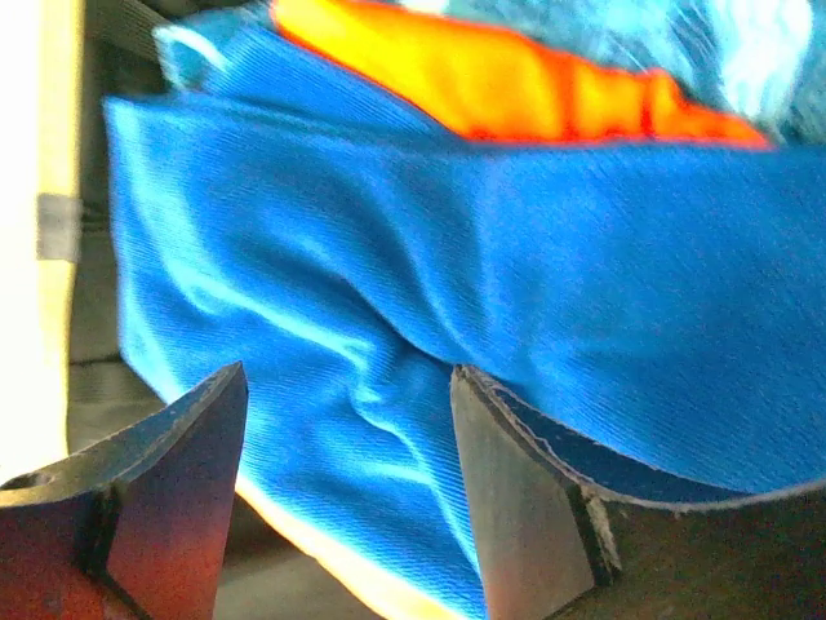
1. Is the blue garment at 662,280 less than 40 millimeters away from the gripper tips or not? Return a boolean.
false
